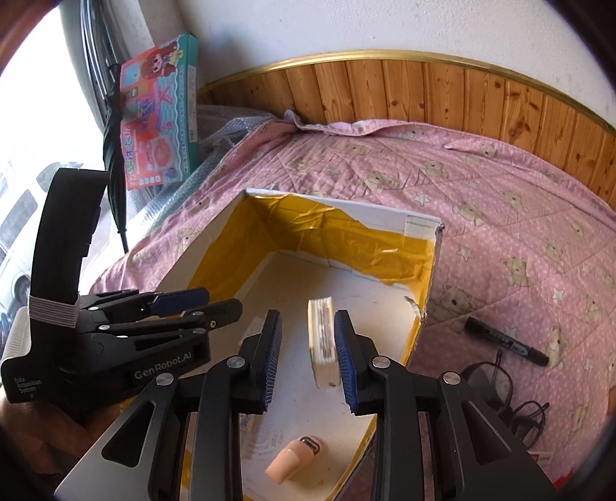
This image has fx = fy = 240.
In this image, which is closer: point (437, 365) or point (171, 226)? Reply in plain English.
Point (437, 365) sits closer.

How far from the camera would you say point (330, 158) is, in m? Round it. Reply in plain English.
About 0.47 metres.

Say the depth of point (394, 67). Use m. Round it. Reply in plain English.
Its depth is about 0.36 metres.

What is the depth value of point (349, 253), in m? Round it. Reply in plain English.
I'd estimate 0.27 metres.

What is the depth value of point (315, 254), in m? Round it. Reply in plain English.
0.31 metres, roughly.

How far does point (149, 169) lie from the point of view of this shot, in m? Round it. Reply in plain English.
That's 0.59 metres.

